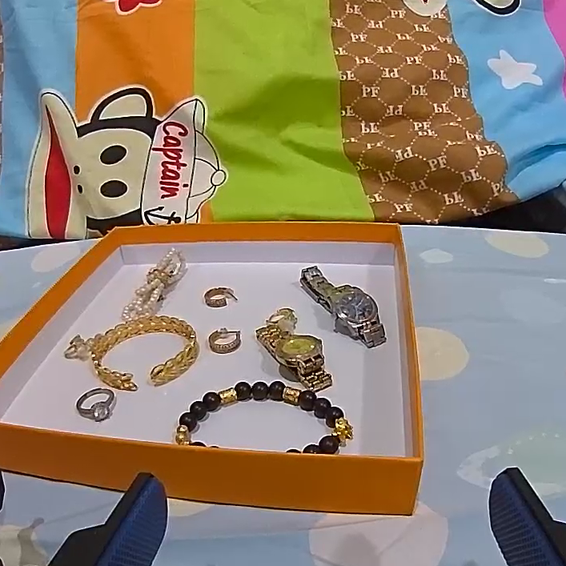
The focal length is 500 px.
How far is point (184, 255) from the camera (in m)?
0.345
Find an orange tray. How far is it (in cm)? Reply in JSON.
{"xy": [197, 479], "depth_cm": 17.2}
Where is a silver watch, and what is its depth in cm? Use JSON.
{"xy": [345, 304], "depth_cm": 27.3}
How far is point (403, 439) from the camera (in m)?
0.208
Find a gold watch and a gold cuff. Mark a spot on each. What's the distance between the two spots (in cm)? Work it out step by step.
Gold watch: at (297, 352), depth ≈ 23.7 cm
Gold cuff: at (145, 348), depth ≈ 26.6 cm
Difference across the image ≈ 8.8 cm
Depth difference = 26.6 - 23.7 = 2.9 cm
Straight-line distance = √(difference across the image² + depth difference²) = √(8.8² + 2.9²) = 9.3 cm
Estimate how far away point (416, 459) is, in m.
0.159
